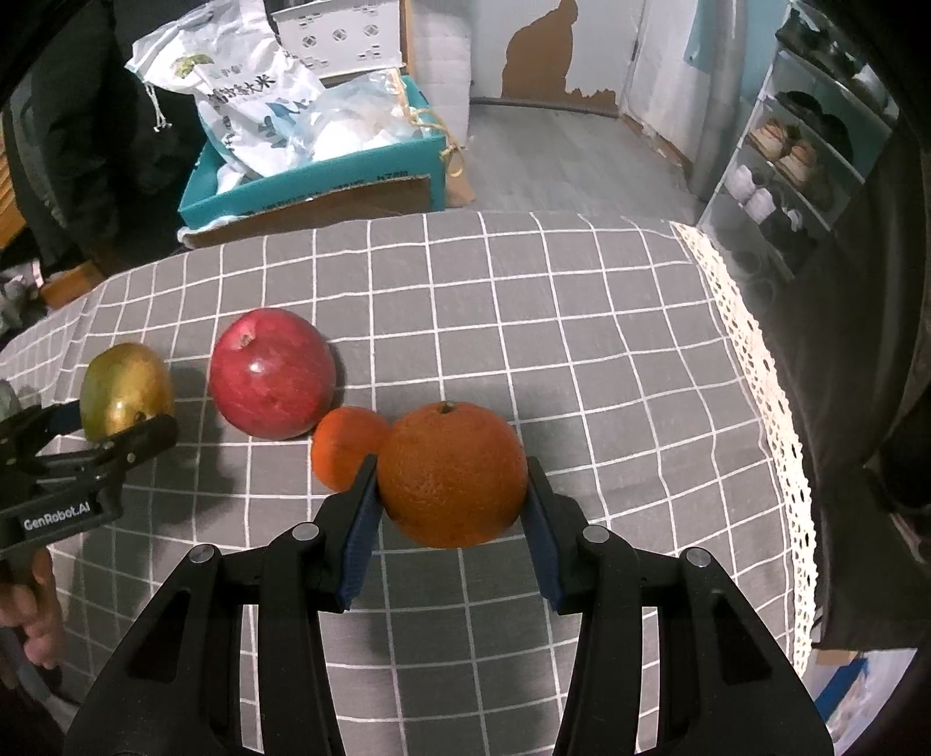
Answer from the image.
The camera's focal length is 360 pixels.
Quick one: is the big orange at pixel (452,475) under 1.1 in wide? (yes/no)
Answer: no
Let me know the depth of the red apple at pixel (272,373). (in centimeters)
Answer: roughly 15 cm
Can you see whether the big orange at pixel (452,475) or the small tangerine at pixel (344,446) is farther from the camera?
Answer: the small tangerine
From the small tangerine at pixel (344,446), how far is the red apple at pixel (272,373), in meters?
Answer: roughly 0.05 m
